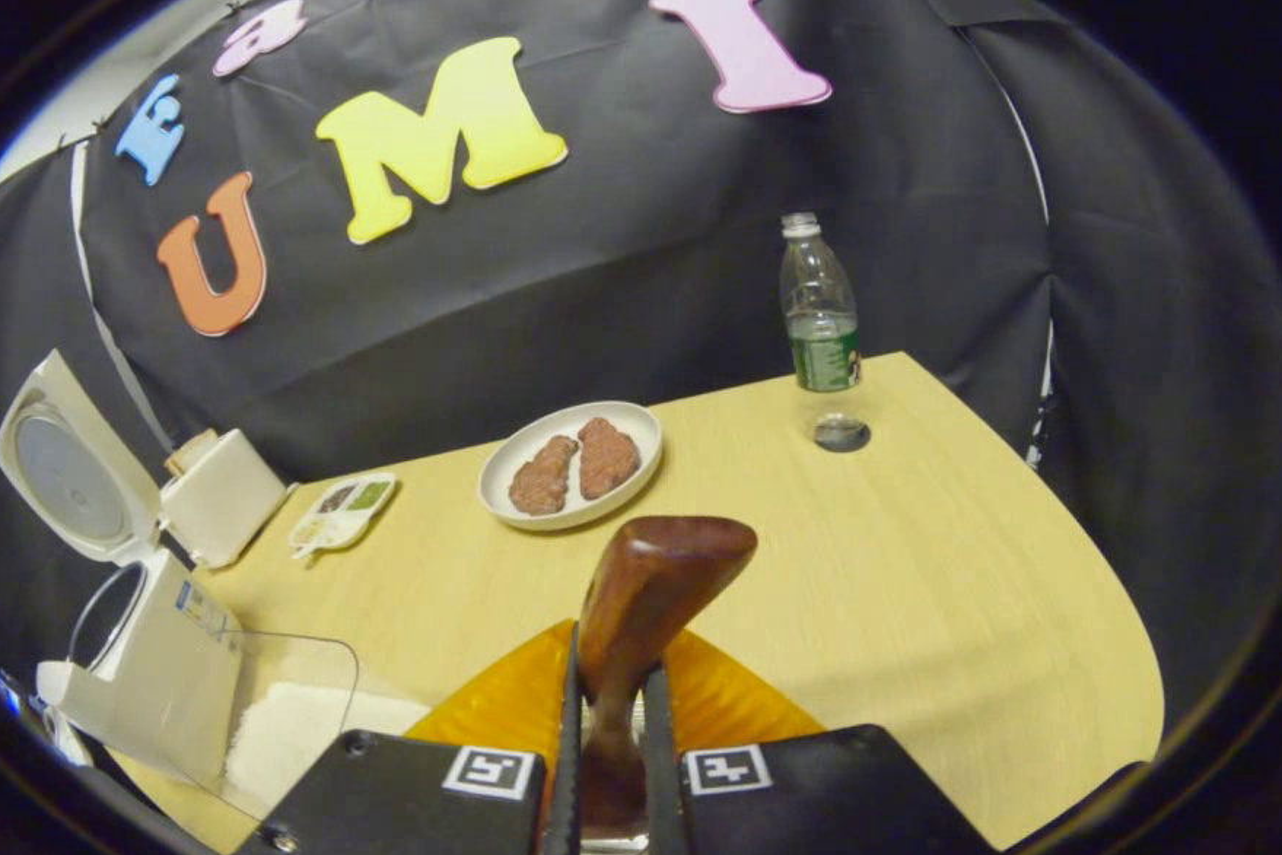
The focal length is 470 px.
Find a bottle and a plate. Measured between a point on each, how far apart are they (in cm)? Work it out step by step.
Bottle: at (813, 289), depth ≈ 32.1 cm
Plate: at (624, 413), depth ≈ 52.4 cm
Difference across the image ≈ 17.0 cm
Depth difference = 52.4 - 32.1 = 20.3 cm
Distance = √(difference across the image² + depth difference²) = √(17.0² + 20.3²) = 26.5 cm
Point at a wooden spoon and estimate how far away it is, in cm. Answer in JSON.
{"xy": [670, 563], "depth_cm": 7.9}
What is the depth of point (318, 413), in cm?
70.5
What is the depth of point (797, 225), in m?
0.305
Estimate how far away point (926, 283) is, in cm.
53.4
